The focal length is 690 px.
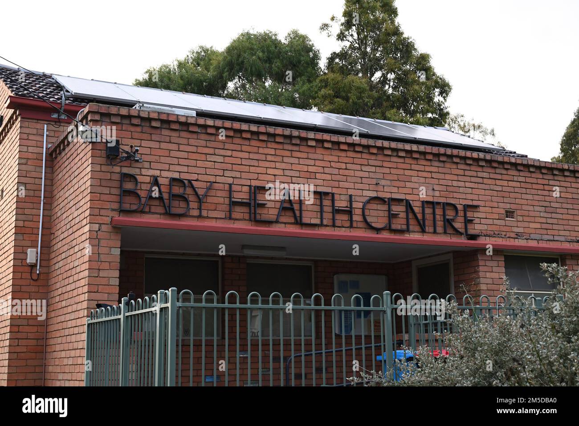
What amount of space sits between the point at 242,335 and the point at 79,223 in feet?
13.0

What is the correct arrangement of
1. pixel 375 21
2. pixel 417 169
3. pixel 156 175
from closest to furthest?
pixel 156 175 → pixel 417 169 → pixel 375 21

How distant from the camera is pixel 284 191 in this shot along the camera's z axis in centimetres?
1021

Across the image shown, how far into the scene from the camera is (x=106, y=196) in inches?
356

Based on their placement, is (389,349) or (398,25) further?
(398,25)

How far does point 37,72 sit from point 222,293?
562 centimetres

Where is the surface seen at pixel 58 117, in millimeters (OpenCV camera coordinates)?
(-3586, -1477, 10742)

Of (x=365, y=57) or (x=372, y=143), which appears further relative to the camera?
(x=365, y=57)

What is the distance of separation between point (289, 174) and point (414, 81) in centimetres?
1951

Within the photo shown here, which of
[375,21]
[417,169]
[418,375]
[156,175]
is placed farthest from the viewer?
[375,21]

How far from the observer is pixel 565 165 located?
41.6 feet

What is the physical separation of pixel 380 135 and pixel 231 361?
4715 mm

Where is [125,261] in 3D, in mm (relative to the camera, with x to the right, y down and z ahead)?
(-2690, 803, 11359)

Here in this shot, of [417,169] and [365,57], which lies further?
[365,57]

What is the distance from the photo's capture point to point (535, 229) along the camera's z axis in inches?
471

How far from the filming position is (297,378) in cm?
1184

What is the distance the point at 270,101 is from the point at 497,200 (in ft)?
62.4

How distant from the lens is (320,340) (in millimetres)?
12727

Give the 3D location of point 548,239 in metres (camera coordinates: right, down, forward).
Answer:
(4.50, 0.46, 12.03)

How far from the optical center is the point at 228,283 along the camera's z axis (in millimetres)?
12000

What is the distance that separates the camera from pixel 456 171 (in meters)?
11.5

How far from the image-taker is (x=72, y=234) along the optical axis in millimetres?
9445

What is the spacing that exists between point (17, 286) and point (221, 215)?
10.3ft
